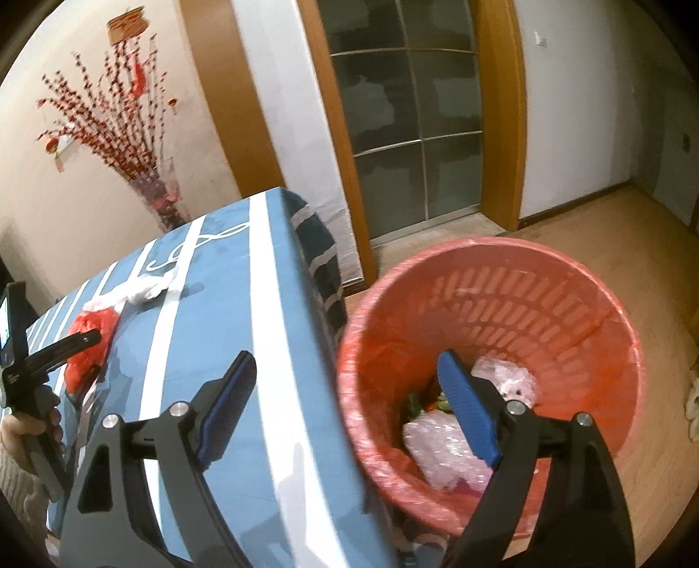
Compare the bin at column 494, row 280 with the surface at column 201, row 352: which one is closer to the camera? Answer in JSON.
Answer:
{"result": "surface at column 201, row 352"}
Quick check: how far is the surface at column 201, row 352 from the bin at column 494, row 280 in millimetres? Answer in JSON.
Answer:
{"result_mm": 320}
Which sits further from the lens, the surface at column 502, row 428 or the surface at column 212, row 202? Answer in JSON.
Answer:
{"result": "surface at column 212, row 202"}
